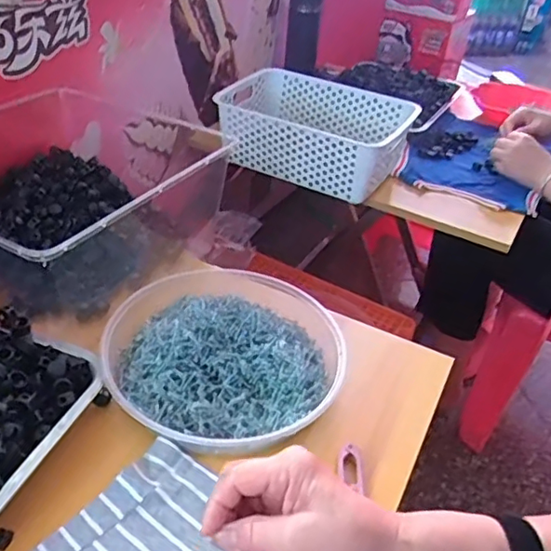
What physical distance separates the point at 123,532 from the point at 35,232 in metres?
0.360

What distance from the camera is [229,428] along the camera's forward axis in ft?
1.612

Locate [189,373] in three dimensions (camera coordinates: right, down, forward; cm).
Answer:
(-7.8, 8.8, 51.1)

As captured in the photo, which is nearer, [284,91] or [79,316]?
[79,316]

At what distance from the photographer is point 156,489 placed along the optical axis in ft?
1.468

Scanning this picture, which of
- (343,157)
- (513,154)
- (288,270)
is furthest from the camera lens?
(288,270)

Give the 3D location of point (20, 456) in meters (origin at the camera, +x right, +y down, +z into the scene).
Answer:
(-0.193, 0.137, 0.426)

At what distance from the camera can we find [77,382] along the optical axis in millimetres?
494

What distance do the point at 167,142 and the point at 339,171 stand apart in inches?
13.11

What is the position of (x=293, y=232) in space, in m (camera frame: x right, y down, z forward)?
(0.053, -0.131, 1.743)

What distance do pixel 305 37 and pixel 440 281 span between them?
589 millimetres

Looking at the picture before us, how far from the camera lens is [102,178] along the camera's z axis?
2.419 feet

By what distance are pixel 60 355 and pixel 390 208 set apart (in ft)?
1.965

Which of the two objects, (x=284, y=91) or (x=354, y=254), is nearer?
(x=284, y=91)

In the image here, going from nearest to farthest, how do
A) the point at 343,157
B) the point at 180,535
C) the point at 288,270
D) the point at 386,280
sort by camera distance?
the point at 180,535 → the point at 343,157 → the point at 288,270 → the point at 386,280

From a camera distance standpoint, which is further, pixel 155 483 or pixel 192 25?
pixel 192 25

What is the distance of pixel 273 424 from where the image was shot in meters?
0.496

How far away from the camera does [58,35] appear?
73.5cm

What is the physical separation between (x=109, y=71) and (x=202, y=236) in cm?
30.3

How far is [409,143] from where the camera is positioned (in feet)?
3.533

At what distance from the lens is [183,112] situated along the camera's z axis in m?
1.052

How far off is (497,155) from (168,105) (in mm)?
581

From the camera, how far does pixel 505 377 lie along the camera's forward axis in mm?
1132
